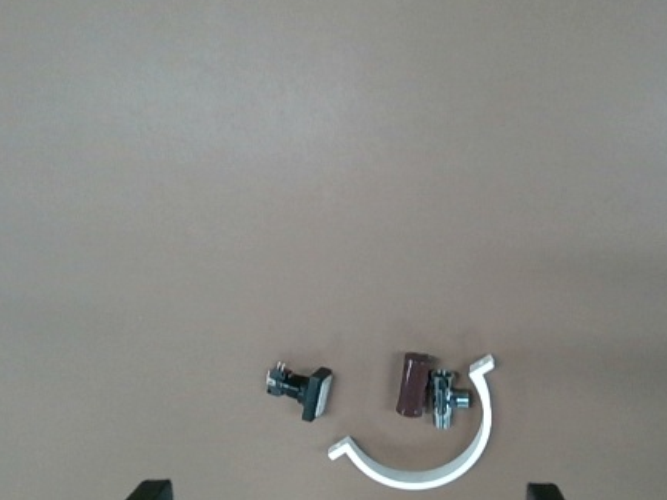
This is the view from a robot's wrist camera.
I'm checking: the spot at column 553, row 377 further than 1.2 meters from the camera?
no

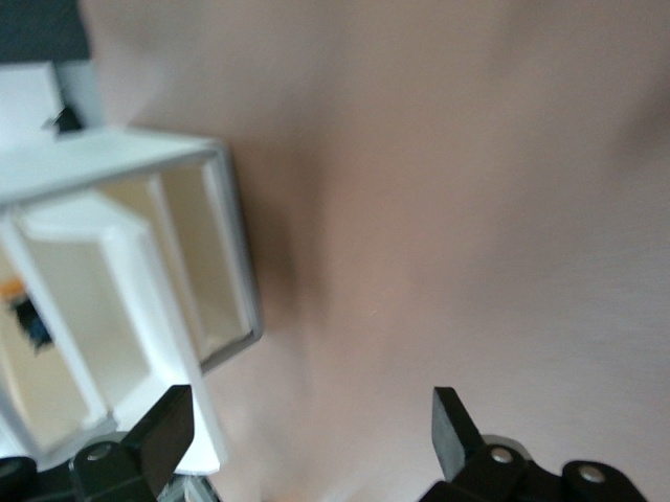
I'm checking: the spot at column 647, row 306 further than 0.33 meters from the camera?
no

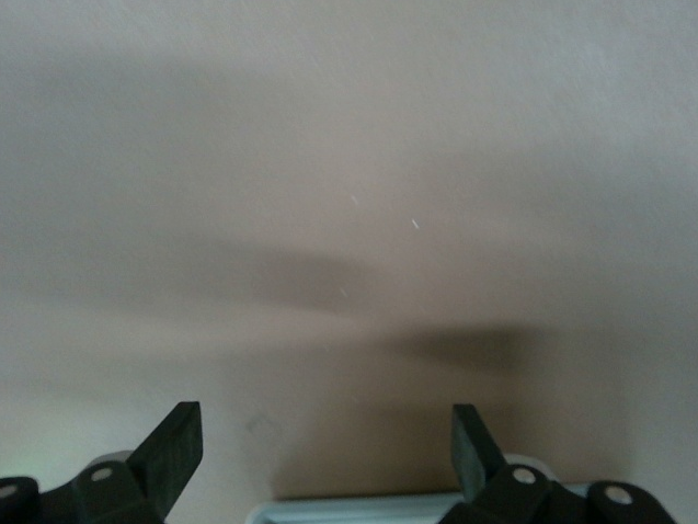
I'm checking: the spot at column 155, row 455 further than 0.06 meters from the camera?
yes

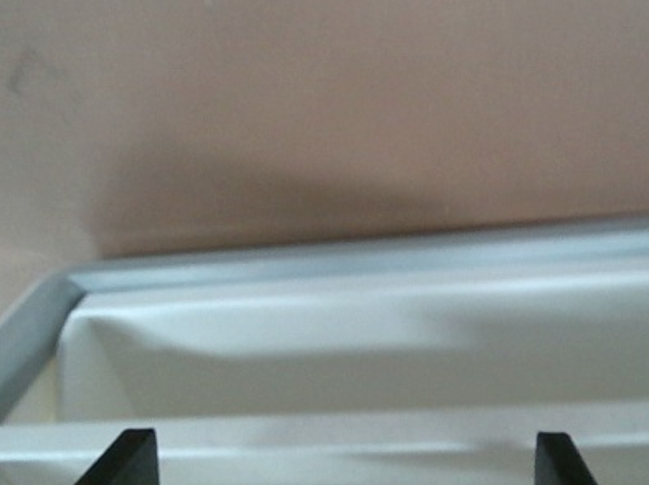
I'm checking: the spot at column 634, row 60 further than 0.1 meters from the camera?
yes

